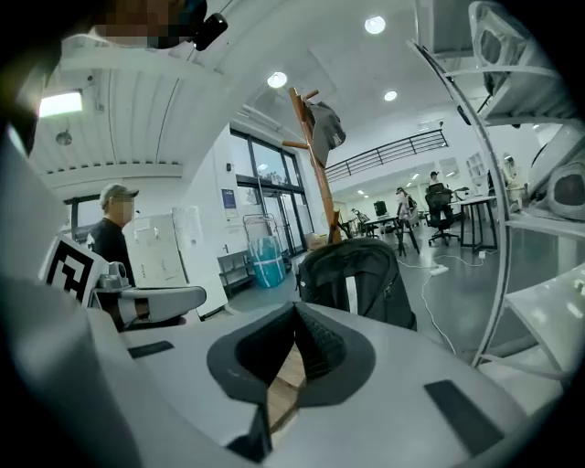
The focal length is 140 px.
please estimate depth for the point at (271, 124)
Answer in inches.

156.8

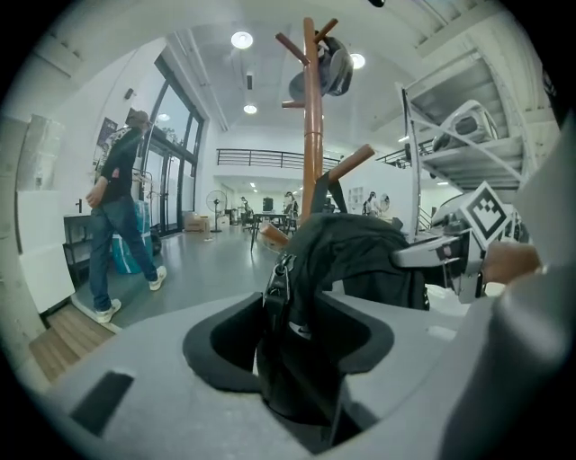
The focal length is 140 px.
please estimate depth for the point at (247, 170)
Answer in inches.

216.8

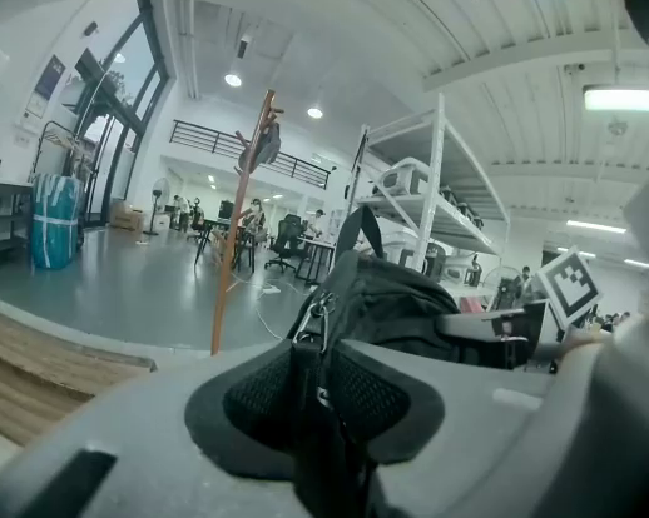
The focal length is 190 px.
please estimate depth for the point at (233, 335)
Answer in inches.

51.4

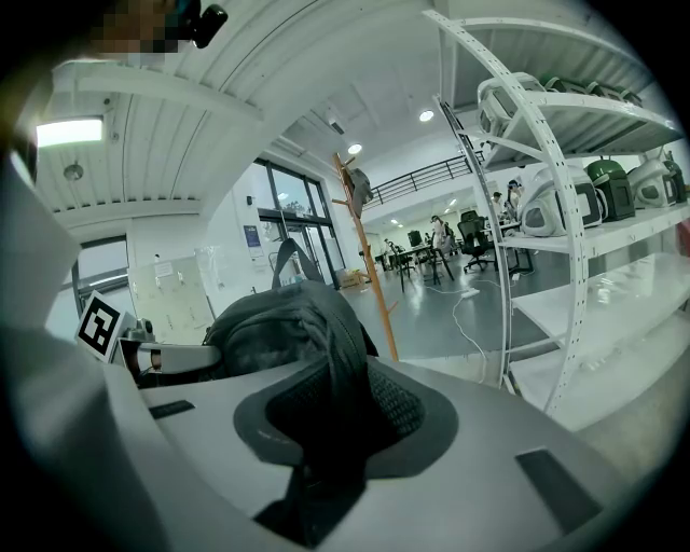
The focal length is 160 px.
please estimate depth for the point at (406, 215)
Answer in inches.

232.4

